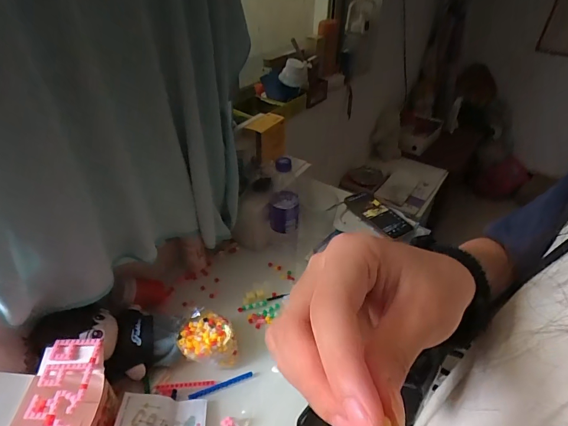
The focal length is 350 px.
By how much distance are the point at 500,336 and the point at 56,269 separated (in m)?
0.536

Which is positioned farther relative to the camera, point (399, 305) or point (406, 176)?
point (406, 176)

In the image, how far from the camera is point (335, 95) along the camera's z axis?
48.47 inches

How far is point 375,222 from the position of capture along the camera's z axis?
0.799 meters

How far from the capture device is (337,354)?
0.125 metres

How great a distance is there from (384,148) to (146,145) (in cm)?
134.0

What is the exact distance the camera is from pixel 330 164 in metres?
1.795

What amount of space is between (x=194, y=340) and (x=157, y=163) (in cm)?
29.4

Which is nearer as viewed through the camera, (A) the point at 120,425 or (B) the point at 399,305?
(B) the point at 399,305

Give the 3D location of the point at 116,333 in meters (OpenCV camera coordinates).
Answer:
(-0.258, 0.185, 0.541)

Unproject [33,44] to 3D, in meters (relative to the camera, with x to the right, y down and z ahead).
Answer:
(-0.282, -0.189, 0.396)

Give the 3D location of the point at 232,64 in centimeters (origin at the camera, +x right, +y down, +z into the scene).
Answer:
(-11.2, -32.3, 76.4)

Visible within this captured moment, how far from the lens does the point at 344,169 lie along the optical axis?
189.0 cm

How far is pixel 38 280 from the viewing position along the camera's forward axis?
483mm

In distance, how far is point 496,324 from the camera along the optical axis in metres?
0.226

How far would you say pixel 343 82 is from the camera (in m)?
1.229

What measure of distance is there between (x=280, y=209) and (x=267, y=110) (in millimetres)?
379

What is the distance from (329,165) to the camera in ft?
5.900

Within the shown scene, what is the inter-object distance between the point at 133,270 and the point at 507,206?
218.4 cm

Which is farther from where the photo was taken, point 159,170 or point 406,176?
point 406,176

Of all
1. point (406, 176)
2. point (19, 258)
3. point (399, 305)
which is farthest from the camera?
point (406, 176)

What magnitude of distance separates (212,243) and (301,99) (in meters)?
0.549

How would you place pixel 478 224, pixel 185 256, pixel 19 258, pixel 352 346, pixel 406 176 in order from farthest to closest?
pixel 478 224 → pixel 406 176 → pixel 185 256 → pixel 19 258 → pixel 352 346
